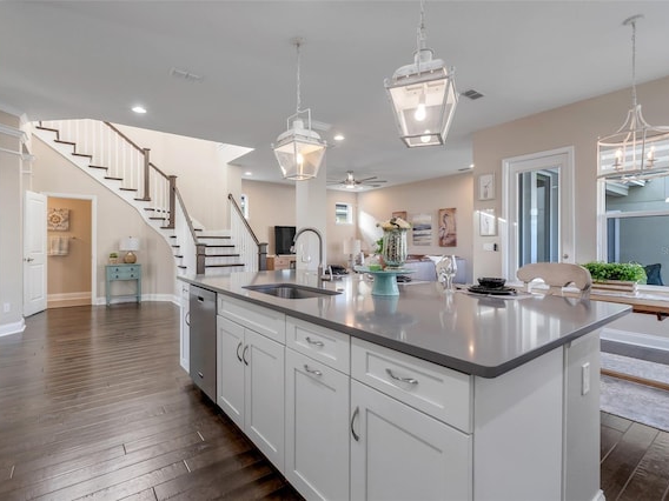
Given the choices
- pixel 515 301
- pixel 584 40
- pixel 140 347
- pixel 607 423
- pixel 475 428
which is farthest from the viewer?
pixel 140 347

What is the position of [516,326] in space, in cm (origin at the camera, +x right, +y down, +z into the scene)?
(66, 28, 128)

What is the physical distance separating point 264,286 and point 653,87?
4.55m

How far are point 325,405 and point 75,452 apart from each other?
1.66m

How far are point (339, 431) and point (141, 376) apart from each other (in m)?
2.53

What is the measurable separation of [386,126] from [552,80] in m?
2.04

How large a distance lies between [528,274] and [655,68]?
2.96 metres

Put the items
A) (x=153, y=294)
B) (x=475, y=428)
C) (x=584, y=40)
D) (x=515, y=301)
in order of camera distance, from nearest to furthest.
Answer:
(x=475, y=428) < (x=515, y=301) < (x=584, y=40) < (x=153, y=294)

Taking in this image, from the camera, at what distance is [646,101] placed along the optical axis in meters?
3.83

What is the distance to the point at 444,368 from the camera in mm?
983

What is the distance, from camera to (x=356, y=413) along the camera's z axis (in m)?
1.26

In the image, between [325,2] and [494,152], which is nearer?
[325,2]

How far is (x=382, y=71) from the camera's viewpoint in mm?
3444

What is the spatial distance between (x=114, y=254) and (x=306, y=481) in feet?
22.3

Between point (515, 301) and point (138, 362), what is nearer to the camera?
point (515, 301)

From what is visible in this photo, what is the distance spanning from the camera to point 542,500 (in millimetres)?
1193

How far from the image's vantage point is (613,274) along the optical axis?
3263mm

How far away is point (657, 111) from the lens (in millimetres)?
3772

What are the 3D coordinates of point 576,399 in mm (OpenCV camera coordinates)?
(931, 574, 1367)

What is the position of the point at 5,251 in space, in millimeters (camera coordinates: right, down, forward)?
(-4256, 7, 4405)

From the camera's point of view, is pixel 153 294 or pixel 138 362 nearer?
pixel 138 362

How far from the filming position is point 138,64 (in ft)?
10.7

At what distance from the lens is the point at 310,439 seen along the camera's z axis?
1501 mm
